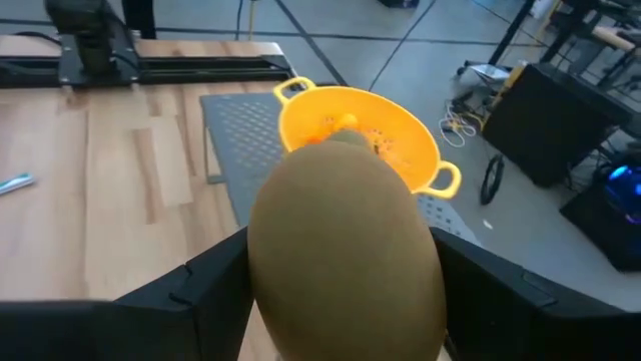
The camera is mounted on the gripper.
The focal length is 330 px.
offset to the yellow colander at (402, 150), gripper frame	right by 7.9 centimeters, down by 3.5 centimeters, forward by 24.1 centimeters
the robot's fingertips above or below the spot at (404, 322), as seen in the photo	above
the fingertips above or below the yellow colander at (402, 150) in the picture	below
